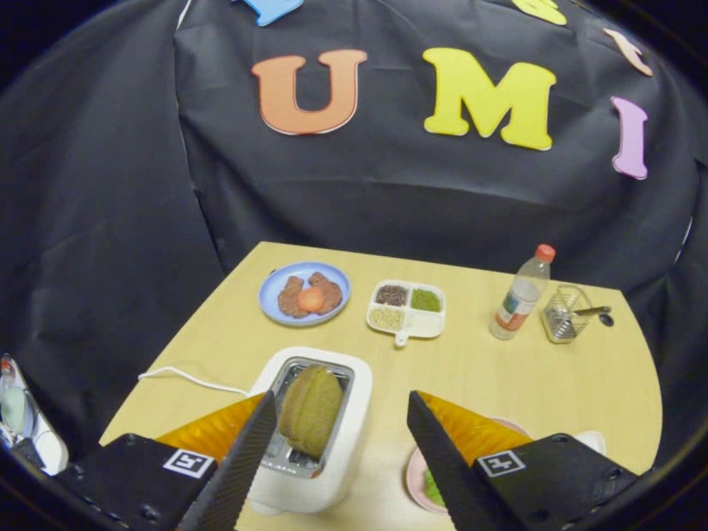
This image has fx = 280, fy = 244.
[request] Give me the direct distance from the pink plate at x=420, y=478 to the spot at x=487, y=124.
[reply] about 85.8 cm
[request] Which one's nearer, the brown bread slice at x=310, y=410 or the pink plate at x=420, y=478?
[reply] the brown bread slice
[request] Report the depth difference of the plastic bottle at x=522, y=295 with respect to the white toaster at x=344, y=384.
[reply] about 15.8 cm
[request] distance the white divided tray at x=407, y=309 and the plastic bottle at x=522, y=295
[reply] about 23.4 cm
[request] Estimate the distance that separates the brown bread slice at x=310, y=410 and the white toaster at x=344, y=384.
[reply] about 7.6 cm
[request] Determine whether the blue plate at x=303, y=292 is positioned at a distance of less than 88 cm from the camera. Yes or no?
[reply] yes
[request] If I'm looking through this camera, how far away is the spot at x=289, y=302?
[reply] about 56.3 cm
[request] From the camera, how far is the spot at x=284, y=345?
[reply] about 49.2 cm
